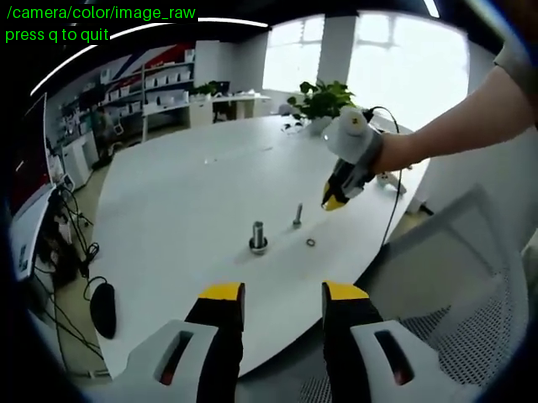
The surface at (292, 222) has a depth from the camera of 40 centimeters.
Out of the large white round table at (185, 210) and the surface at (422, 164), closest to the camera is the large white round table at (185, 210).
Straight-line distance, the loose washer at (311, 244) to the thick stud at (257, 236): 12 centimeters.
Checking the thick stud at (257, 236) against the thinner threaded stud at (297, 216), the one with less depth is the thick stud.
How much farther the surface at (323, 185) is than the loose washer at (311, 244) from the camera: 19 centimeters.
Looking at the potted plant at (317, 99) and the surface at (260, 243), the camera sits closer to the surface at (260, 243).
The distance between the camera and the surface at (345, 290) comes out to 9 centimeters.
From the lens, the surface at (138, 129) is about 339 centimeters away.
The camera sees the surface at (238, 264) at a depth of 30 centimeters.
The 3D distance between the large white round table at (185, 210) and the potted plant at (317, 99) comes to 89 centimeters.
